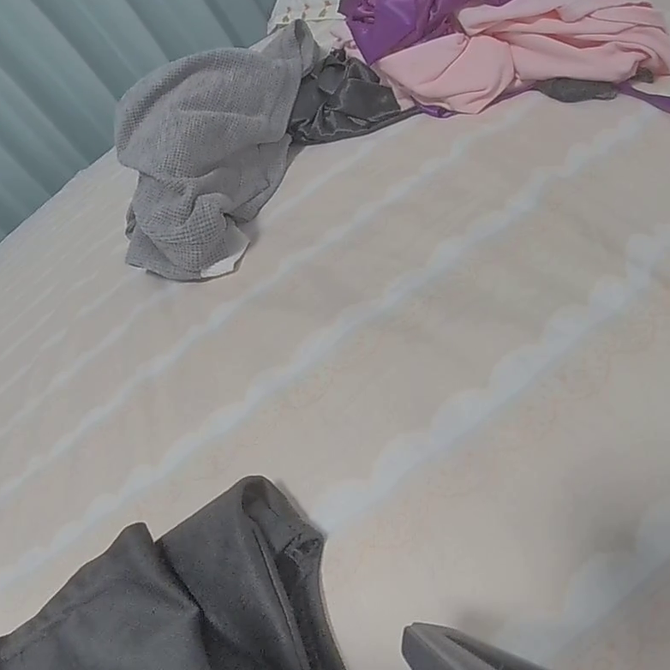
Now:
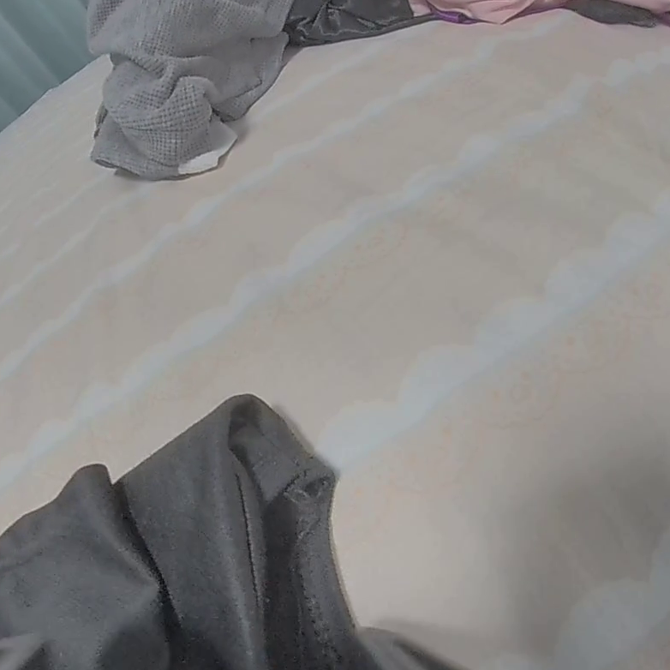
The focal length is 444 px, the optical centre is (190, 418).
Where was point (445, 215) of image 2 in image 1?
[414, 320]
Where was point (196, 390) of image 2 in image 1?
[220, 471]
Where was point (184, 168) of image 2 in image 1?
[205, 272]
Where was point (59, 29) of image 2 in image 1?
[84, 112]
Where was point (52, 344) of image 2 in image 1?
[101, 429]
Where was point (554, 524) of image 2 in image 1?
[484, 569]
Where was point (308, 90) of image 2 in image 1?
[308, 194]
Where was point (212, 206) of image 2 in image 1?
[230, 310]
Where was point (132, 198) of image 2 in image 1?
[162, 297]
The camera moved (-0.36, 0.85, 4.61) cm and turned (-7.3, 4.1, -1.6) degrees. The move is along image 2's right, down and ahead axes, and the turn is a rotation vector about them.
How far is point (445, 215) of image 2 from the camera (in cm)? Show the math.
Same point in image 1: (414, 320)
Lens distortion: too large to triangulate
Estimated depth ~ 14.2 cm
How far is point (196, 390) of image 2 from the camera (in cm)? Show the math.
Same point in image 1: (220, 471)
Lens distortion: small
Without the rotation = (220, 471) rotated by (7.3, -4.1, 1.6) degrees = (187, 414)
Disparity in y = 414 - 390 = 24 px
Pixels from centre = 414 - 418 = -4 px
Depth = (focal length * move down - pixels from centre * move ahead) / disparity = (444 * 0.85 - (-4) * 4.61) / 24 = (377.4 - (-18.44)) / 24 = 395.84 / 24 = 16.5 cm
